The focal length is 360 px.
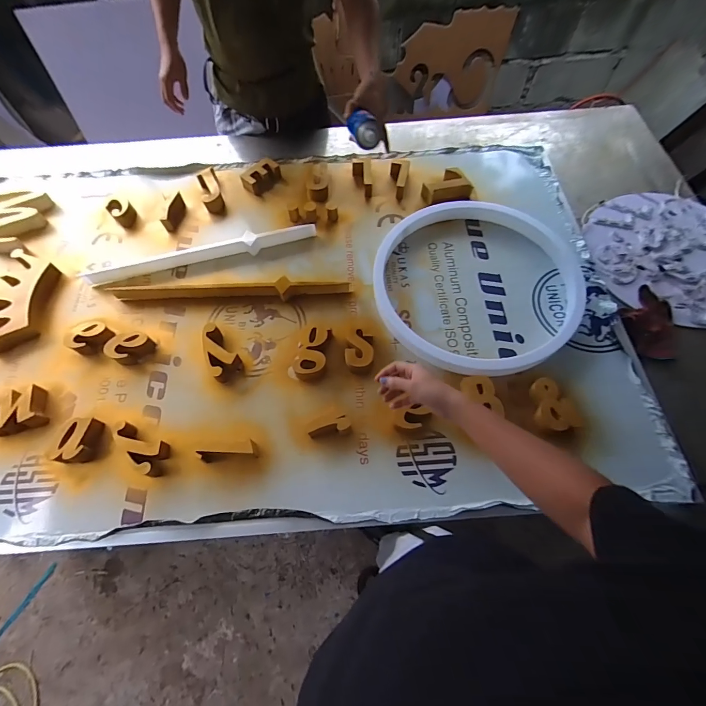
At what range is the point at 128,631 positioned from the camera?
4.238 ft

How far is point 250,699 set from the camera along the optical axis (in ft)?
3.923

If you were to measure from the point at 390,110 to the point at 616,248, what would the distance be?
4.726 feet

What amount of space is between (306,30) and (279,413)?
111.3cm

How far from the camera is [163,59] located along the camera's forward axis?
3.492 ft

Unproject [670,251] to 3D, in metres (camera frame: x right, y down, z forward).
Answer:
(0.936, -0.298, 1.073)

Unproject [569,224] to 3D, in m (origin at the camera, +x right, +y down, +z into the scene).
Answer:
(0.640, -0.382, 1.076)

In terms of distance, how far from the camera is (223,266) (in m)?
0.985

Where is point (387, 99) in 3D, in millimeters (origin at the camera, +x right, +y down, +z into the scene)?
(179, -1318, 1889)

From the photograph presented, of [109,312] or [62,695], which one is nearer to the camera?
[109,312]

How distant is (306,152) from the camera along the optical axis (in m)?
1.322

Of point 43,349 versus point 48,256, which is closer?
point 43,349

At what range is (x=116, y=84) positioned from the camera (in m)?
1.726

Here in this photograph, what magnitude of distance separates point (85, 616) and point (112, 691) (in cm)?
26.4

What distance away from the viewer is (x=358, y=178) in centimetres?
113.4

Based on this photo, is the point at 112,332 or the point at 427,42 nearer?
the point at 112,332

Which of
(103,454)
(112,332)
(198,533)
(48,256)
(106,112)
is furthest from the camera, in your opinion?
(106,112)

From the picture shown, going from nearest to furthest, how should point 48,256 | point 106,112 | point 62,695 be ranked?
point 48,256 → point 62,695 → point 106,112

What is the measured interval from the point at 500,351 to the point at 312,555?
1.045 m

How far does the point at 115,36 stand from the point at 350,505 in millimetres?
2170

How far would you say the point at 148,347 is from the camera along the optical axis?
85.7 cm

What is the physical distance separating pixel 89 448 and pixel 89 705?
1.116 metres

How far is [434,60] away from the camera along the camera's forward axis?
74.26 inches
